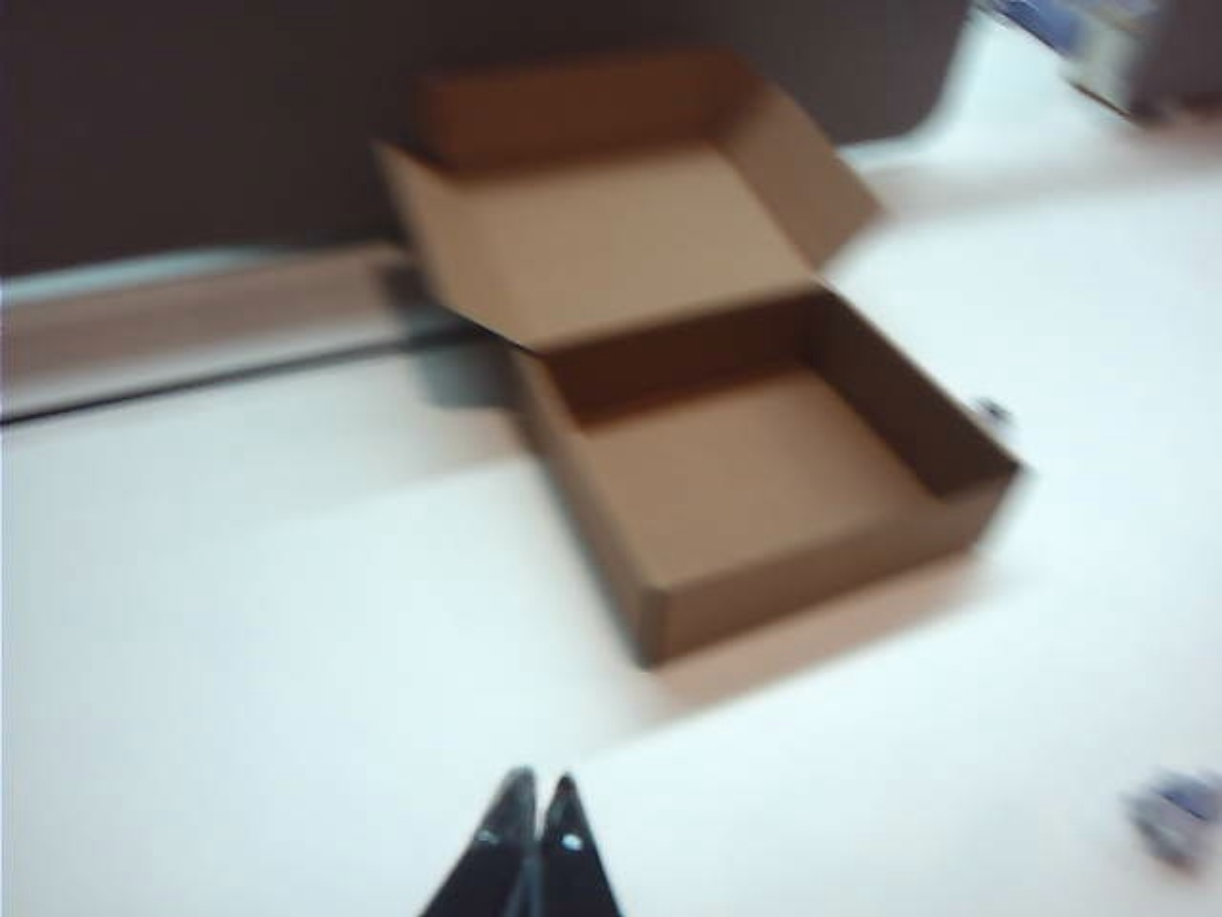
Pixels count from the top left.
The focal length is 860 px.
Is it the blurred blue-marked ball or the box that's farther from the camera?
box
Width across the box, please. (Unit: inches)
10
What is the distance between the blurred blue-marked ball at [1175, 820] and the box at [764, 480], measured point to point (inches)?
10
